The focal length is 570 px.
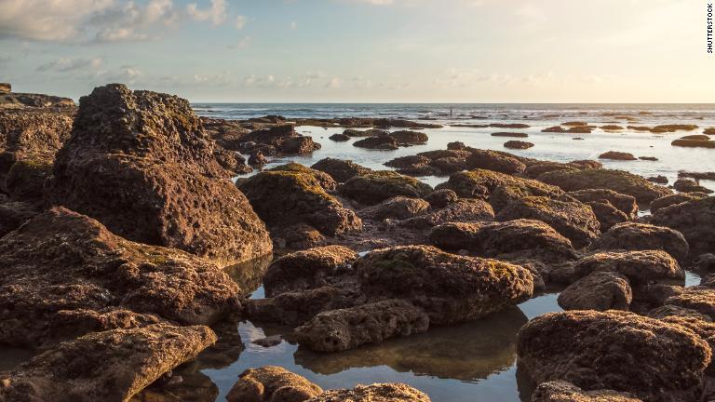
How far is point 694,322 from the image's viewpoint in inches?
271

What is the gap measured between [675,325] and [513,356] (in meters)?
1.92

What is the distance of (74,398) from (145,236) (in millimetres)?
4823

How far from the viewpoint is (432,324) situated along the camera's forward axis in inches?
322

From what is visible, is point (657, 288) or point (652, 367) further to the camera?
point (657, 288)

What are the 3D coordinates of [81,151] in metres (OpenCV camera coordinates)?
(-5.48, -0.99, 11.26)

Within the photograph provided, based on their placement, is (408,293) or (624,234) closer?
(408,293)

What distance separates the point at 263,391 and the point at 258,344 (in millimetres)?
1697

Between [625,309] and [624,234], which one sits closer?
[625,309]

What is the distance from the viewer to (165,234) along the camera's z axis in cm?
995

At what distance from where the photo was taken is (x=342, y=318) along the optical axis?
7.53 metres

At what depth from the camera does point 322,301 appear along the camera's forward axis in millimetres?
8531

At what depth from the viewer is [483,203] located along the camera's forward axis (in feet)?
52.8

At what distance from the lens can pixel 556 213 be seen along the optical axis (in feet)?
46.6

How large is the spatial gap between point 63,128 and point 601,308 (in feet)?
64.8

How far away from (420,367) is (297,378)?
5.62 ft

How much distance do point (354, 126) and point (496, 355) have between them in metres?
62.7

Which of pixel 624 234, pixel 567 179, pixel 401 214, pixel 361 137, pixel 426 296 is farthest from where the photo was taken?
pixel 361 137

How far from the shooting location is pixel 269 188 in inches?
577

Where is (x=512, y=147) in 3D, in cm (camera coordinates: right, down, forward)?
(1085, -375, 3972)

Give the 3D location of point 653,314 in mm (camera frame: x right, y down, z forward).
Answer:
(4229, 1618, 8117)

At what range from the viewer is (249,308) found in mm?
8477

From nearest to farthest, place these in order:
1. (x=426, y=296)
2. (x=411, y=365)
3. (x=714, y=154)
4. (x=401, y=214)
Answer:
(x=411, y=365) → (x=426, y=296) → (x=401, y=214) → (x=714, y=154)
